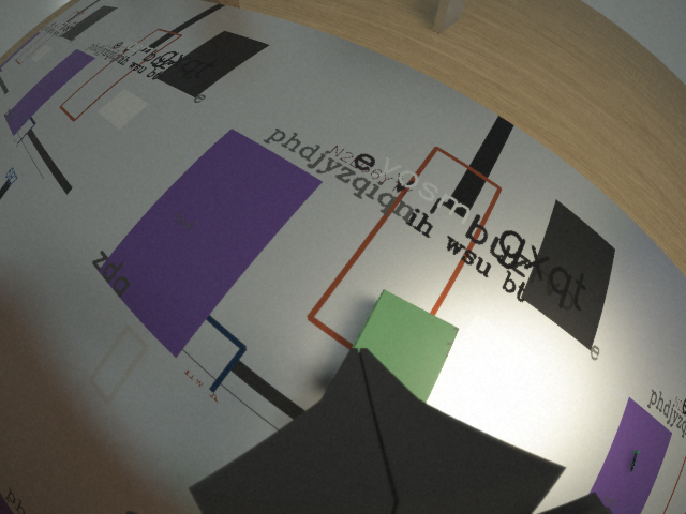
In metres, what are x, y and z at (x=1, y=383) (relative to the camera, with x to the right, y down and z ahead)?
(-0.285, 0.106, 0.147)

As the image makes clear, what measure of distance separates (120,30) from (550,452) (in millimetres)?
679

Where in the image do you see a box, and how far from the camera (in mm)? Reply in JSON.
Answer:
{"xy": [407, 342], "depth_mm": 163}

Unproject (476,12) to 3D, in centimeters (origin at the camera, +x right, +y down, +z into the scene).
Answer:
(84.8, -155.7, 153.4)

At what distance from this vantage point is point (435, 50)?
50.64 inches

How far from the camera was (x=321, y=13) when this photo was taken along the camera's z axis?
137.5 centimetres

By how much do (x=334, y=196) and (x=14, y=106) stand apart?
515 millimetres

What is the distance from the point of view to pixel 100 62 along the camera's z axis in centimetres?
28.6

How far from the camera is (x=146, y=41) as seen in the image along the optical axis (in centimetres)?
29.8

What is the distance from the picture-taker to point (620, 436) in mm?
161

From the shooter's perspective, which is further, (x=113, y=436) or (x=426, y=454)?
(x=113, y=436)

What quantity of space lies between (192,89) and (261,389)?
0.882 ft

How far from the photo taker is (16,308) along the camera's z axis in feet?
0.564

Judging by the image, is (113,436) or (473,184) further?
(473,184)

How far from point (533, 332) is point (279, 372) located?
0.548 ft

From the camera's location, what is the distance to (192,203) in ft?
0.698

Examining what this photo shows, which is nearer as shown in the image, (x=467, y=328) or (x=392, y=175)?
(x=467, y=328)

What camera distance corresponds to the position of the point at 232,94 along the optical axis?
0.255 m
